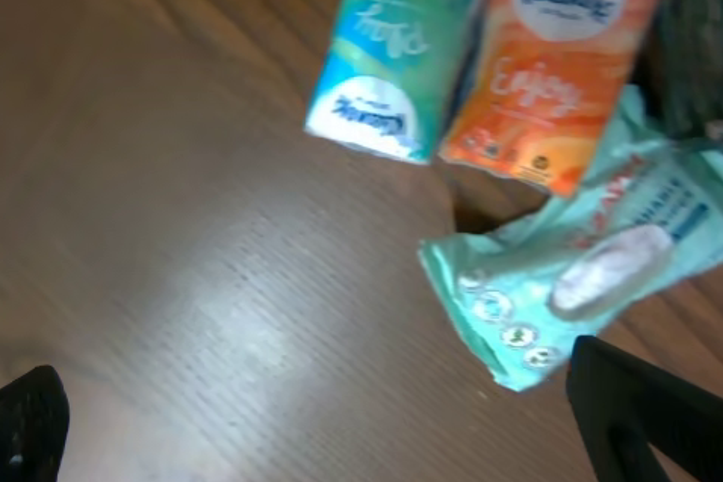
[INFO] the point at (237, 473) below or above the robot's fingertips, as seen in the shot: below
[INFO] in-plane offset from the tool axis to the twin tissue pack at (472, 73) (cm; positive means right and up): (+6.1, +4.4)
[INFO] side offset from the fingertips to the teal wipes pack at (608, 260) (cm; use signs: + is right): +10.6
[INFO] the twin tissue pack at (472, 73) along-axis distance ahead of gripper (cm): 11.0
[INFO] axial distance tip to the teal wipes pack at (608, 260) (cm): 7.6
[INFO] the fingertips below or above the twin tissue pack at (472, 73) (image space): below
